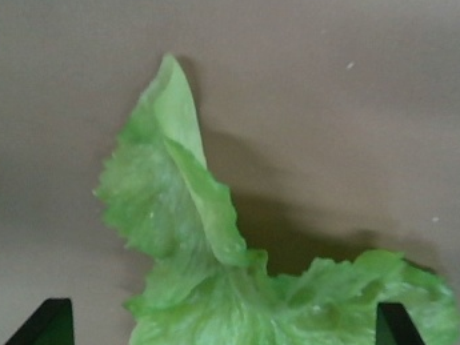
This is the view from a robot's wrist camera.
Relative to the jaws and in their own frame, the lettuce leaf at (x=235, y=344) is zero centimetres to the right, three centimetres down and three centimetres forward.
